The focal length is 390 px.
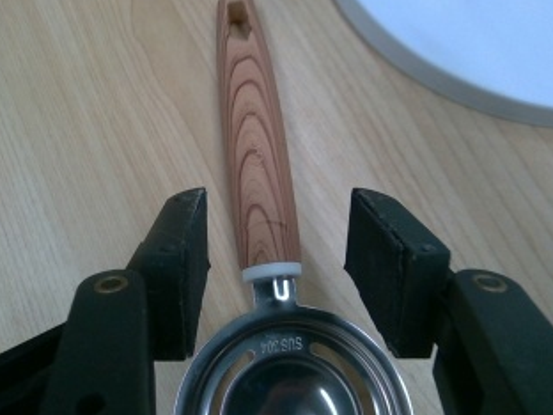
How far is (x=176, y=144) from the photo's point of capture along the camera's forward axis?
15.6cm

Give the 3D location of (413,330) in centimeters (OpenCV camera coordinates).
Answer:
(2.7, 2.5, 7.9)

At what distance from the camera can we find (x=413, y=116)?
0.16m

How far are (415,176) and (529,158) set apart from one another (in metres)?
0.05

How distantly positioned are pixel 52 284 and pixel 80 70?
9.3 cm

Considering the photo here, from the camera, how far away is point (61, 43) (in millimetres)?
169

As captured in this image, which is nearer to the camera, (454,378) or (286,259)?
(454,378)

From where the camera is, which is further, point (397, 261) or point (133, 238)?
point (133, 238)

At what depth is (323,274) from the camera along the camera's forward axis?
14.3cm

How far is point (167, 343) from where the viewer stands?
0.07 meters

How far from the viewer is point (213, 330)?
0.14 m

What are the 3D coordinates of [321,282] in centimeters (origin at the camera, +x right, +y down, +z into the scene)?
(1.6, 2.8, 14.2)

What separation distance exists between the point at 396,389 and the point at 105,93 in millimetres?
160

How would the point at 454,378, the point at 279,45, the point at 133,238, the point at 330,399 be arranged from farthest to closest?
the point at 279,45
the point at 133,238
the point at 330,399
the point at 454,378

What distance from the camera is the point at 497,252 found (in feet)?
0.48

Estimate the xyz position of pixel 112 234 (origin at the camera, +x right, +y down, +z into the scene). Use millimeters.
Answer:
(-64, 11, 146)

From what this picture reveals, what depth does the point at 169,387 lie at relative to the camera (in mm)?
129

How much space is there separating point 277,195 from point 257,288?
3.1cm

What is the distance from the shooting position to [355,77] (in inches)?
6.49

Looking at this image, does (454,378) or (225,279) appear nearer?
(454,378)

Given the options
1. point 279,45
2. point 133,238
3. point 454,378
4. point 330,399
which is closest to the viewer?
point 454,378

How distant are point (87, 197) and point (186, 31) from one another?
86 mm

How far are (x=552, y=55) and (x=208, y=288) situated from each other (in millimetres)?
161
